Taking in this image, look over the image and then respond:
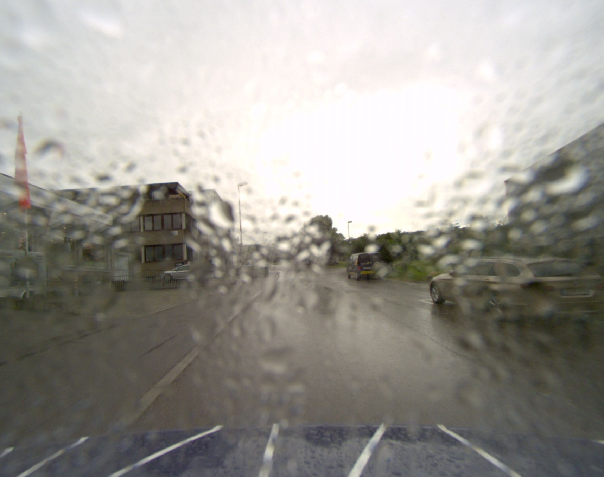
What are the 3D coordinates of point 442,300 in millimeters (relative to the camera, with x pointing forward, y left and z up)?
(10188, -4254, -1946)

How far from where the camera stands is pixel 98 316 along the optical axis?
33.9 ft

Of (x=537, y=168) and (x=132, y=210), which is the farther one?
(x=132, y=210)

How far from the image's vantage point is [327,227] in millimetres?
61474

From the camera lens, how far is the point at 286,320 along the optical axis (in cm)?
873

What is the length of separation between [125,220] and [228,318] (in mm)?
30868

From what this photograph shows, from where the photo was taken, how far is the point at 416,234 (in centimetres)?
2486

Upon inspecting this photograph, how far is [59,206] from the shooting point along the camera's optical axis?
18.1 m

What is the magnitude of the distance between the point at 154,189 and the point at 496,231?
31.7m

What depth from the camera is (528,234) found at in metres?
29.6

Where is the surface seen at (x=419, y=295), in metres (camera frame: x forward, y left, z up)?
(13.17, -4.64, -2.34)

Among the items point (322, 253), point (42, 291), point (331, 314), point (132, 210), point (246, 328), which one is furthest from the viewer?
point (322, 253)

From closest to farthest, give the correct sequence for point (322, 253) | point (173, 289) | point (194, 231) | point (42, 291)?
1. point (42, 291)
2. point (173, 289)
3. point (194, 231)
4. point (322, 253)

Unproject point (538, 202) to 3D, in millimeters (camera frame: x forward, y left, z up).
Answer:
(28079, -18961, 2763)

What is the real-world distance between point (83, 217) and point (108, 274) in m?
4.85

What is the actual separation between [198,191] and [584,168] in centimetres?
3854

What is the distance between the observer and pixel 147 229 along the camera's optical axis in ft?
110

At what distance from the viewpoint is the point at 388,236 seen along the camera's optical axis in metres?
28.4

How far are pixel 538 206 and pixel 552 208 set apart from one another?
1873 mm

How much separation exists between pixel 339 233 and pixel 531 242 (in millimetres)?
35515

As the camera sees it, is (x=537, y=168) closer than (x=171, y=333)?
No

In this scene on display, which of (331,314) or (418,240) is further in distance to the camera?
(418,240)

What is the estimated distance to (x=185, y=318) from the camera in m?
9.59
